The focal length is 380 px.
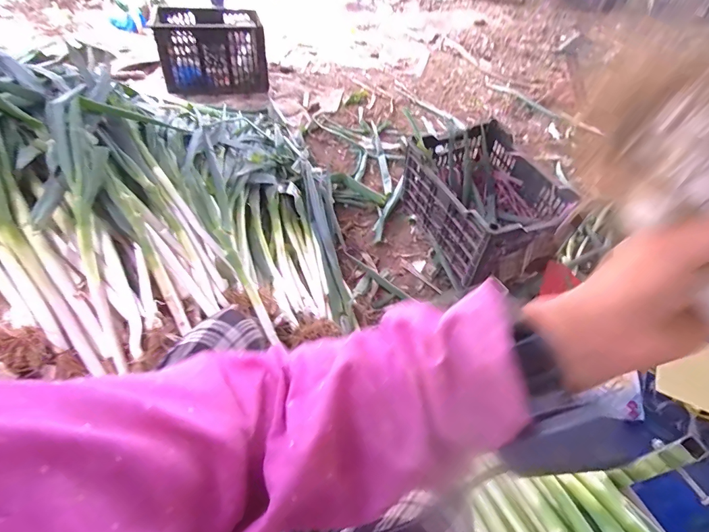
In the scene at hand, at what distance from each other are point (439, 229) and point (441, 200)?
97 millimetres

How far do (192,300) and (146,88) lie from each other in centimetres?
140.3

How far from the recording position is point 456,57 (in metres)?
2.185

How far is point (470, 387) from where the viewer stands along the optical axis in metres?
0.231

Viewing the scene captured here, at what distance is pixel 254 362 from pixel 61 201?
72.3 cm

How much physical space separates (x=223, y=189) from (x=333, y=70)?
1289 mm

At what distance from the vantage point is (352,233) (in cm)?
124.9

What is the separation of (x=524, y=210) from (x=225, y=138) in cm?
98.2

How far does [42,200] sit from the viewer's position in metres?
0.737

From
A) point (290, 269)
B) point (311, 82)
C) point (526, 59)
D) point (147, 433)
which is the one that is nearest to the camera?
point (147, 433)

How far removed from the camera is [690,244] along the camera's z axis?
20.1 centimetres

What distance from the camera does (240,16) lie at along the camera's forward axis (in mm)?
1776

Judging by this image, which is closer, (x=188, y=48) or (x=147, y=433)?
(x=147, y=433)

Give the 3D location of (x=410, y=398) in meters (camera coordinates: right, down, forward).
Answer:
(0.035, 0.084, 0.240)

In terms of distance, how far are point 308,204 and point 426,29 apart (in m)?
1.909

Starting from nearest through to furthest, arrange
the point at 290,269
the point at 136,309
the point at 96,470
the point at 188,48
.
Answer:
the point at 96,470, the point at 136,309, the point at 290,269, the point at 188,48

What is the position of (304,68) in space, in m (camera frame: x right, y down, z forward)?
(-0.266, -1.047, 2.000)

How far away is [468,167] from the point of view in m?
1.286

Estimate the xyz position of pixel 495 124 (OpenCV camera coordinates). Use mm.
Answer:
(458, -460, 1228)

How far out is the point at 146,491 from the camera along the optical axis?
0.184 meters

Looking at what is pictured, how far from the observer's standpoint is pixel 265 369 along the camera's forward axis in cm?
27.3

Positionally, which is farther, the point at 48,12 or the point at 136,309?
the point at 48,12
